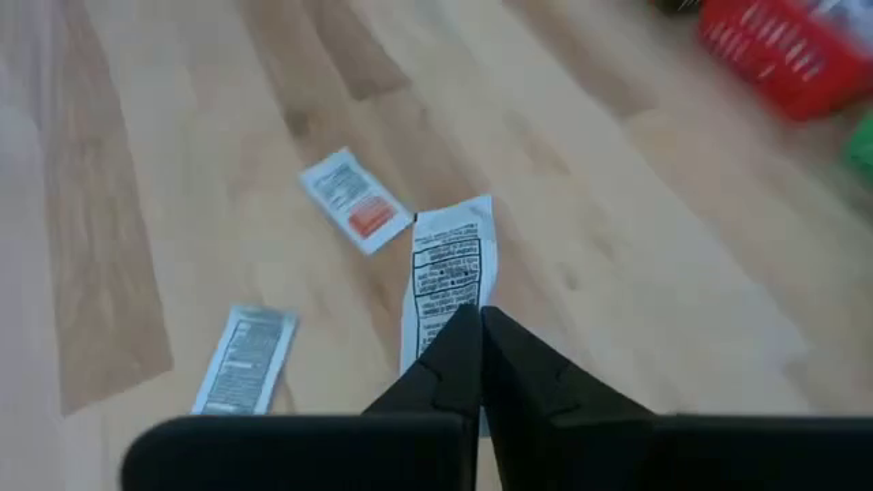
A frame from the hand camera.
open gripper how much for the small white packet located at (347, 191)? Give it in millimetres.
31 millimetres.
